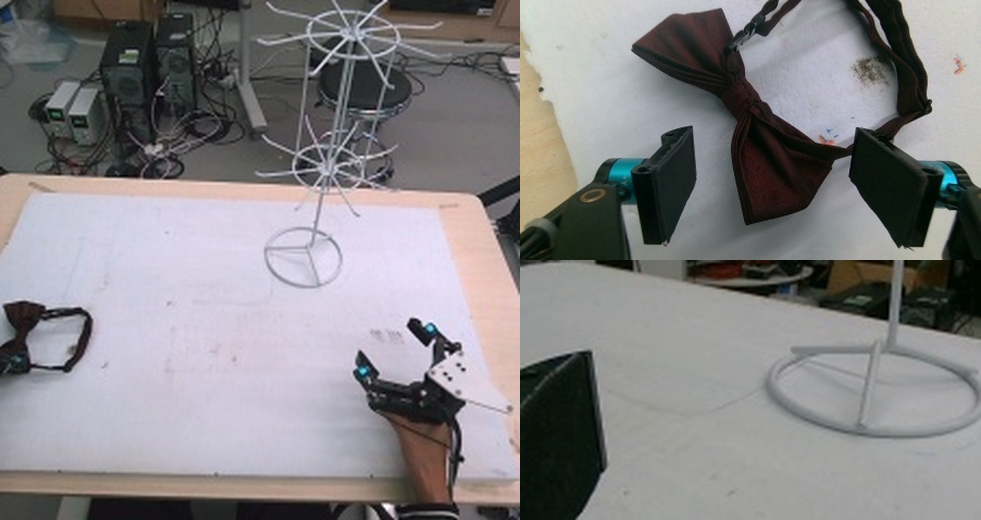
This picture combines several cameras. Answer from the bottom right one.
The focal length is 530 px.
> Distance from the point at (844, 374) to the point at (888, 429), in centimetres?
8.5
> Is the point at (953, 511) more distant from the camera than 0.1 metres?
Yes.
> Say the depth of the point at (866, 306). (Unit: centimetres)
163.5
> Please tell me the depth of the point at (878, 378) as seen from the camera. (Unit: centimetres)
34.3
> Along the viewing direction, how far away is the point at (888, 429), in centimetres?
27.2
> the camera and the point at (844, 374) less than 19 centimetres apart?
No.
